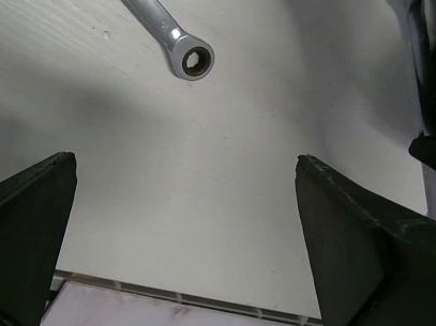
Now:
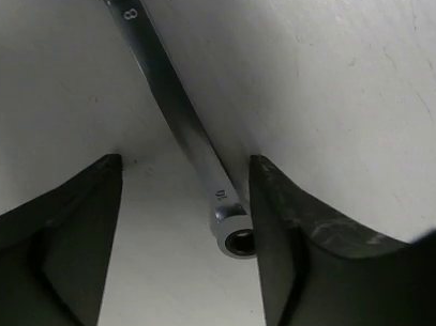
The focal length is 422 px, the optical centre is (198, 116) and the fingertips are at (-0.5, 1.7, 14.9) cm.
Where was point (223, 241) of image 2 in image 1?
[179, 64]
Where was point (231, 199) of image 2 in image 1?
[172, 25]
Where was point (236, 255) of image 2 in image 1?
[192, 75]
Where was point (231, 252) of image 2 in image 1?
[188, 75]
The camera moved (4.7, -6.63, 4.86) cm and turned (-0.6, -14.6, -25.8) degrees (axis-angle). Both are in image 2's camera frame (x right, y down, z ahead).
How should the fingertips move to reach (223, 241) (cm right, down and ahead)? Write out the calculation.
In image 1: (179, 64)
Lens distortion: small
Corrected for the turn = (179, 64) rotated by (0.6, 14.6, 25.8) degrees = (311, 79)
Parallax in y = 79 - 241 = -162 px
Pixels from centre = 79 - 116 = -37 px
Depth = (focal length · move down - pixels from centre · move ahead) / parallax = (422 · (-6.63) - (-37) · 4.86) / (-162) = (-2797.86 - (-179.82)) / (-162) = -2618.04 / (-162) = 16.2 cm
Right of the camera = (x - centre x) · depth / focal length = (223 - 198) · 16.2 / 422 = 1.0 cm
Down from the camera = (y - centre y) · depth / focal length = (241 - 116) · 16.2 / 422 = 4.8 cm
From the fingertips = (right, down, depth) - fingertips = (1.0, 4.8, 16.2) - (-0.5, 1.7, 14.9) = (1.5, 3.1, 1.3) cm
Between the fingers? no
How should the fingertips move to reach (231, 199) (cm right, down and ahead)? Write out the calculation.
In image 1: (172, 25)
Lens distortion: small
Corrected for the turn = (172, 25) rotated by (0.6, 14.6, 25.8) degrees = (322, 40)
Parallax in y = 40 - 199 = -159 px
Pixels from centre = 40 - 116 = -76 px
Depth = (focal length · move down - pixels from centre · move ahead) / parallax = (422 · (-6.63) - (-76) · 4.86) / (-159) = (-2797.86 - (-369.36)) / (-159) = -2428.5 / (-159) = 15.3 cm
Right of the camera = (x - centre x) · depth / focal length = (231 - 198) · 15.3 / 422 = 1.2 cm
Down from the camera = (y - centre y) · depth / focal length = (199 - 116) · 15.3 / 422 = 3.0 cm
From the fingertips = (right, down, depth) - fingertips = (1.2, 3.0, 15.3) - (-0.5, 1.7, 14.9) = (1.7, 1.3, 0.4) cm
Between the fingers? maybe
